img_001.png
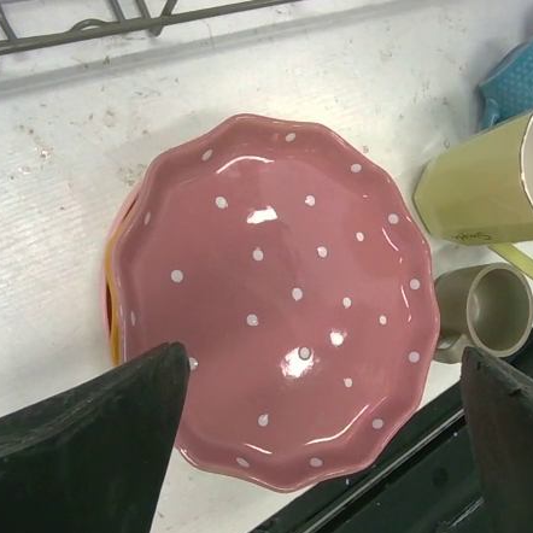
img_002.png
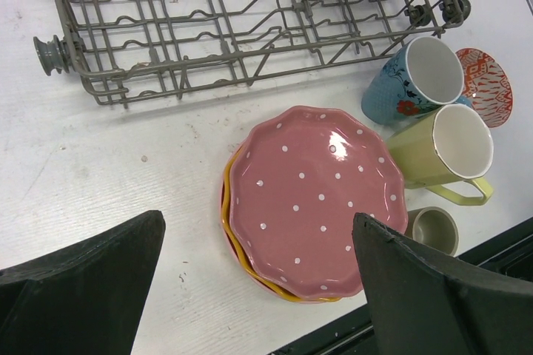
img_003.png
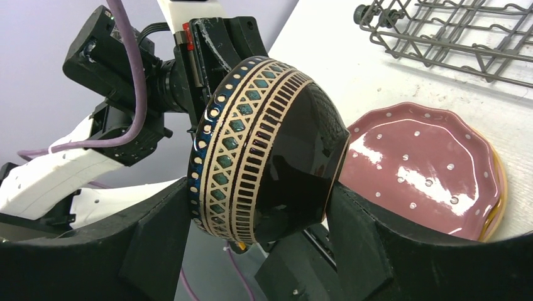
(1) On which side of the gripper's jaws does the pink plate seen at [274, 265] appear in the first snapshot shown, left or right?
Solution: Left.
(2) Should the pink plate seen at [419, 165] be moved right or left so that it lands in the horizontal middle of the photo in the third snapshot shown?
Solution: Left.
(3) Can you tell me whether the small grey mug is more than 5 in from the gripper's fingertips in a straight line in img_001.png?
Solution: Yes.
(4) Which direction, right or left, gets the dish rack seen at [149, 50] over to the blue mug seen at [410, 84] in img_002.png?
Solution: Right.
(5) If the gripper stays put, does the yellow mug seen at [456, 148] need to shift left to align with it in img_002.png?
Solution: Yes.
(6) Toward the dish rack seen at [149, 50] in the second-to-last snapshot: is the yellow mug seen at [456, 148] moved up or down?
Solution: Up.
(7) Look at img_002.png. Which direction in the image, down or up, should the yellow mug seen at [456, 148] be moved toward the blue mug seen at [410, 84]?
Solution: Up.
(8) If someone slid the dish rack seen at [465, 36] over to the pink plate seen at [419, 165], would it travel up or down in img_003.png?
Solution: Down.
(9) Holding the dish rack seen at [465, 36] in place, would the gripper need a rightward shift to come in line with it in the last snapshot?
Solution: Yes.
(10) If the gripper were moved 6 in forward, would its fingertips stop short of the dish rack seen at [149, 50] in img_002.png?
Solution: Yes.
